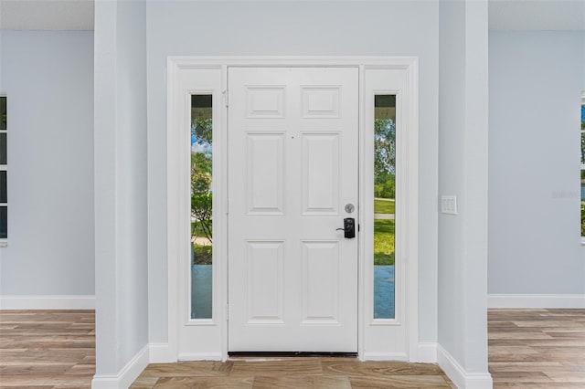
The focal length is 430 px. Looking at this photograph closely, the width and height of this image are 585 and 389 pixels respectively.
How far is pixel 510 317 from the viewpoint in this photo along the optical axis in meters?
3.88

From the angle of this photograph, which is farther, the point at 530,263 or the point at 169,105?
the point at 530,263

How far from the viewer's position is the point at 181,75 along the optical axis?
295 cm

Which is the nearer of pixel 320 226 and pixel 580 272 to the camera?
pixel 320 226

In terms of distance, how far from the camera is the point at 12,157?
4117 mm

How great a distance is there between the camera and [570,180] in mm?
4090

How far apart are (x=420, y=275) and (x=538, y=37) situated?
2.73 meters

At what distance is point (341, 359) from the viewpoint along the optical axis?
294 cm

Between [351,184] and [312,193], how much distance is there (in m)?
0.27

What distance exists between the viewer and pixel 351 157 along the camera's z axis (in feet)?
9.71

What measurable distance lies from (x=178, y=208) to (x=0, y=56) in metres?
2.72

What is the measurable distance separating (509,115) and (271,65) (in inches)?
97.3

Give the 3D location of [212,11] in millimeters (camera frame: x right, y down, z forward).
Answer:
(-544, -1246, 2949)

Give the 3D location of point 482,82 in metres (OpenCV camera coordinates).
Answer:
(1.08, -0.64, 2.48)

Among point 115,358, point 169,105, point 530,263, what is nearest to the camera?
point 115,358

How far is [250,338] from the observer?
9.77ft

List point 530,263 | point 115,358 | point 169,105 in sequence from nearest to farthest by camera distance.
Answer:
1. point 115,358
2. point 169,105
3. point 530,263

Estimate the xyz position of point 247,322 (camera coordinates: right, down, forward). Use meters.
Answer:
(-0.31, 0.88, 2.97)

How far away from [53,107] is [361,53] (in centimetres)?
298

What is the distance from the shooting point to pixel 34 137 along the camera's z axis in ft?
13.5

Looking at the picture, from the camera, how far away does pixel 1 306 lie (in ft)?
13.5

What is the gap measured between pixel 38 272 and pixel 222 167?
243cm
